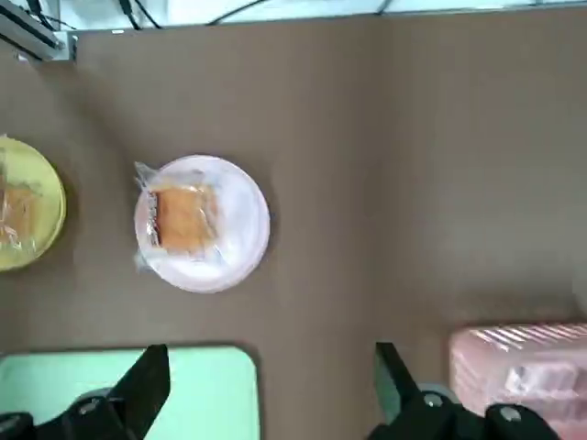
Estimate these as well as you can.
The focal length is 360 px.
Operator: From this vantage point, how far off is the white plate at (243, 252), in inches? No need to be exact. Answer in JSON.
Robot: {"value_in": 19}
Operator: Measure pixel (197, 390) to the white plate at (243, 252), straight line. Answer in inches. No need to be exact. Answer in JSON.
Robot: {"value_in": 8}
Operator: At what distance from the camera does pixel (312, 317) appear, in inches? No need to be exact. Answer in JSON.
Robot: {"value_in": 20}
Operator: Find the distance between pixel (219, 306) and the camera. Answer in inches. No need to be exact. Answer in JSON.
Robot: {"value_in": 20}
